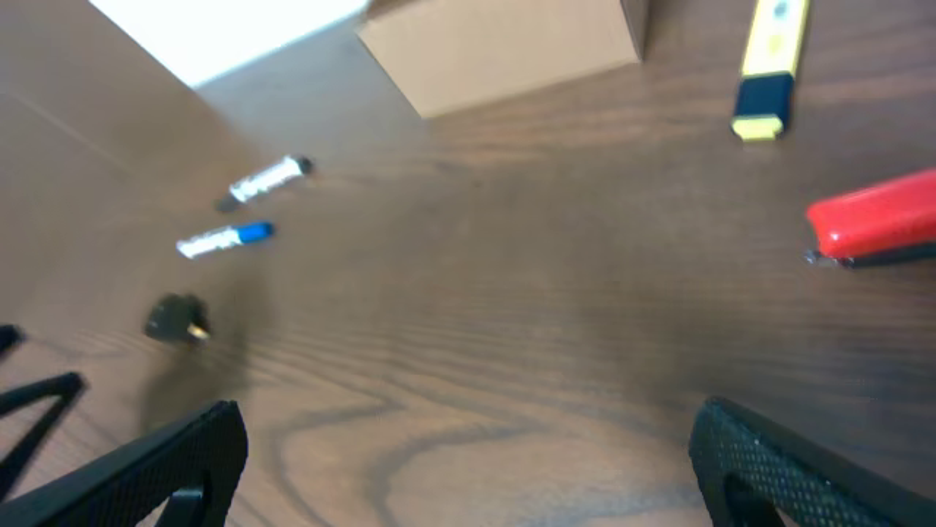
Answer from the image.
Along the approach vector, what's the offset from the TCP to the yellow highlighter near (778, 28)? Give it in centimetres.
21.8
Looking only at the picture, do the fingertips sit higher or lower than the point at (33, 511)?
higher
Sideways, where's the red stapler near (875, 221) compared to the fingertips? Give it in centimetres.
15.0 right
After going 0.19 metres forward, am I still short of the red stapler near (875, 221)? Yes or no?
no
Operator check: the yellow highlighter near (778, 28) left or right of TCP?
right
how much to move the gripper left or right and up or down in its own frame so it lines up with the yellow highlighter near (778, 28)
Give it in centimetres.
17.2 right and 8.0 up
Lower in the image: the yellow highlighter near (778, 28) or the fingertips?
the fingertips
